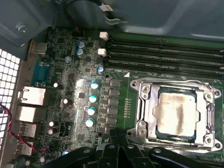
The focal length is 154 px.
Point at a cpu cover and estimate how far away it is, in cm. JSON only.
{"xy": [173, 84], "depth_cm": 17.3}
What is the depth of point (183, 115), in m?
0.162
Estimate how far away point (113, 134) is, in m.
0.143
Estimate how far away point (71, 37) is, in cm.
19.1
